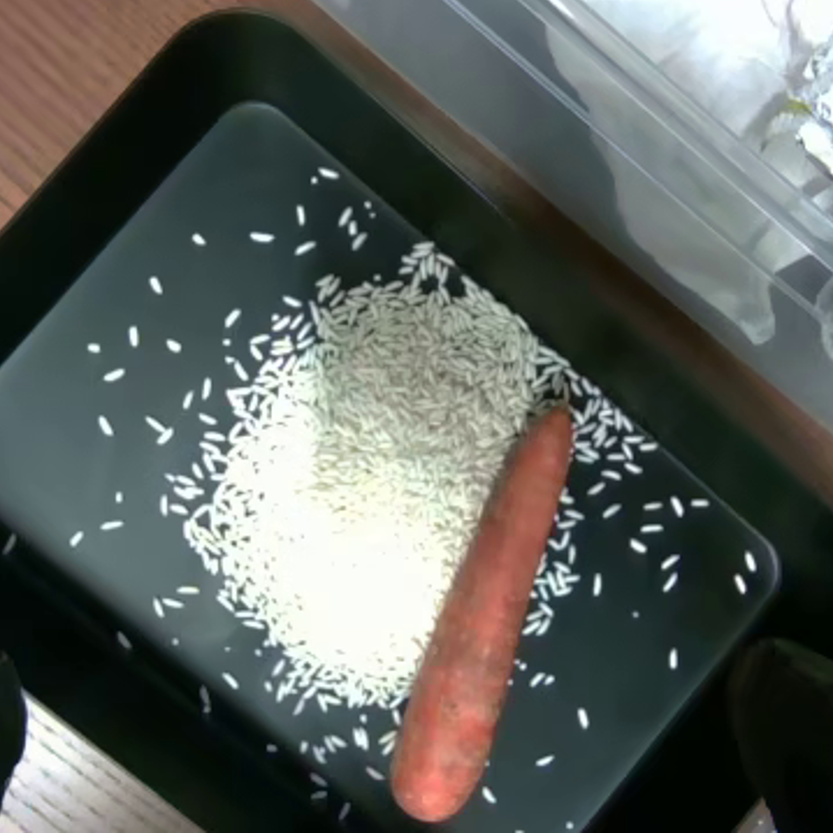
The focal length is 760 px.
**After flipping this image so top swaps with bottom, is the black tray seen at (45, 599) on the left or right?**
Left

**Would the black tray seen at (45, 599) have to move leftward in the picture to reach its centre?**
No

